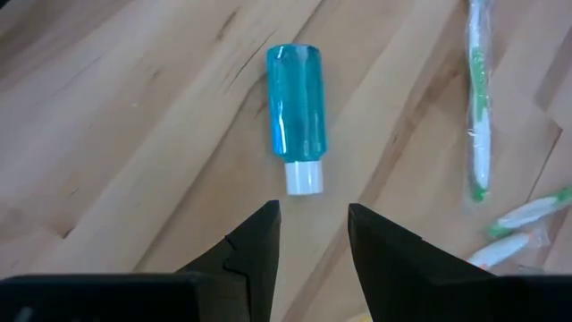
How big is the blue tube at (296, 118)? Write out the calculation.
Actual span: about 8.9 cm
Edges: (292, 44), (302, 194)
Span in pixels = sqrt((302 - 292)^2 + (194 - 44)^2) = 150 px
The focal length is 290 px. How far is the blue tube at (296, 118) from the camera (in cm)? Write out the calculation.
Distance from the camera = focal length * actual span / span in pixels = 290 * 8.9 / 150 = 17.2 cm
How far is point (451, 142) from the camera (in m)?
0.221
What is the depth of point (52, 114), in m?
0.154
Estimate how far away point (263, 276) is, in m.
0.074
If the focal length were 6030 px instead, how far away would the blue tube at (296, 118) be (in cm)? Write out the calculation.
Distance from the camera = focal length * actual span / span in pixels = 6030 * 8.9 / 150 = 357.8 cm
